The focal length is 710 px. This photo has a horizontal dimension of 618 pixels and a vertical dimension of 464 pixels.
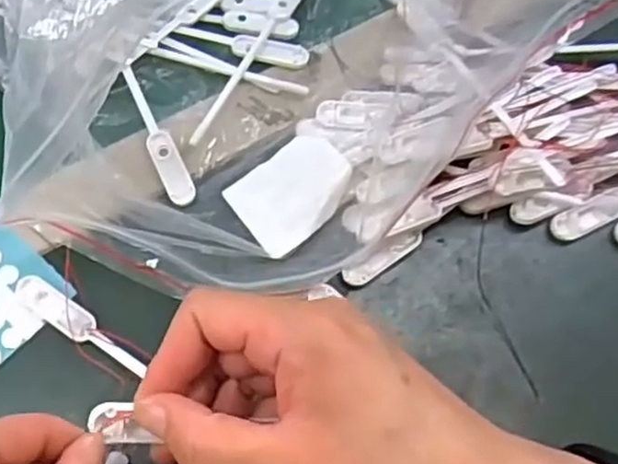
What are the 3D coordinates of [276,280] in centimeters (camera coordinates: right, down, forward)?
(-1.6, 2.2, 33.5)

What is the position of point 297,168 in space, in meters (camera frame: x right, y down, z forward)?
(-0.007, -0.032, 0.369)

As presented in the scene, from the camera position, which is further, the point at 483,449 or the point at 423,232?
the point at 423,232

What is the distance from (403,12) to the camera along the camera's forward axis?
1.402ft

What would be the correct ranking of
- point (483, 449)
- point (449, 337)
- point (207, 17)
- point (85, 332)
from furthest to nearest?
point (207, 17)
point (449, 337)
point (85, 332)
point (483, 449)

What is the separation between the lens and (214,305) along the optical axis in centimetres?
25.2

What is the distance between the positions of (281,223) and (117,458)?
13.4cm

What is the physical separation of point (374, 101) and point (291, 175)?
0.066 m

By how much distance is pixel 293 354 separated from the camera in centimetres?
23.8

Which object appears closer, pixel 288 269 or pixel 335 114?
pixel 288 269

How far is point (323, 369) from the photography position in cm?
23.5

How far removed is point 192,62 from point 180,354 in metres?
0.208

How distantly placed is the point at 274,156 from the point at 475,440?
183mm

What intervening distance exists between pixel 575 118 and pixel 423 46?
0.086 meters

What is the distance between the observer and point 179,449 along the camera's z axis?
237mm

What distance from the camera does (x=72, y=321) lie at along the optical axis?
32.7 cm

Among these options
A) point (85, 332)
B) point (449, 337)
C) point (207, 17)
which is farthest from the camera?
point (207, 17)

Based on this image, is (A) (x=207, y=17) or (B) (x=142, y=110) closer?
(B) (x=142, y=110)

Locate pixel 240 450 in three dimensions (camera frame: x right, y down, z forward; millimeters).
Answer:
(-23, 70, 233)

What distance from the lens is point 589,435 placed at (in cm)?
35.3

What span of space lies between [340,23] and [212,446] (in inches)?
11.13

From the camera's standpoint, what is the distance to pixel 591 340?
37.4 cm

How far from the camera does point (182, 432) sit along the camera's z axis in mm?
237
